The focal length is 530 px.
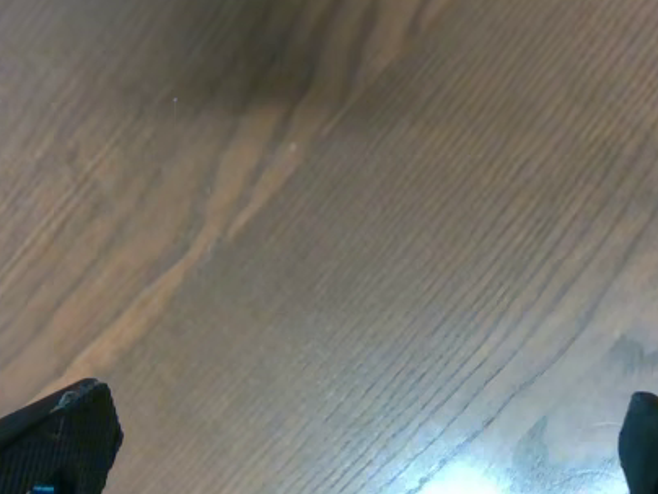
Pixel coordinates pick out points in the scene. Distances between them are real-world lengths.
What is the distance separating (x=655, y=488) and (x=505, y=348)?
0.187 metres

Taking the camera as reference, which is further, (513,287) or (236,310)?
(236,310)

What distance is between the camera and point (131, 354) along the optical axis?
0.298 meters

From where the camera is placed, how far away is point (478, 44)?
0.873ft

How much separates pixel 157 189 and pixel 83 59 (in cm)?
8.6

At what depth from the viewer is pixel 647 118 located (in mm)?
253

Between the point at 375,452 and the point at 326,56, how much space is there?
210 millimetres

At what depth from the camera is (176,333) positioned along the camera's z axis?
294 millimetres

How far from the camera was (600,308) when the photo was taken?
25.7 centimetres

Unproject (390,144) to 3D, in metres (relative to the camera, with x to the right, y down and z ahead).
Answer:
(0.032, -0.054, 0.274)

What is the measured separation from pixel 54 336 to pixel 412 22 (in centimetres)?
26.1

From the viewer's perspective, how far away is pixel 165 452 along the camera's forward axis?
29.5 cm

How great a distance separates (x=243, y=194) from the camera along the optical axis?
287 mm

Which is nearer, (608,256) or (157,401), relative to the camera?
(608,256)

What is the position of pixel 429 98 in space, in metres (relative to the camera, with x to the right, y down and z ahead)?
(0.052, -0.077, 0.270)

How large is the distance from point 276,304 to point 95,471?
0.625ft

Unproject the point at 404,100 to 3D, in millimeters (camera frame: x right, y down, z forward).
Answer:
(40, -77, 273)

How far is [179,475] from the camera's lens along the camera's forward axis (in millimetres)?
294

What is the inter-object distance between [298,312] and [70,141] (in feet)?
0.528

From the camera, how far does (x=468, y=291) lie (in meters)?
0.268
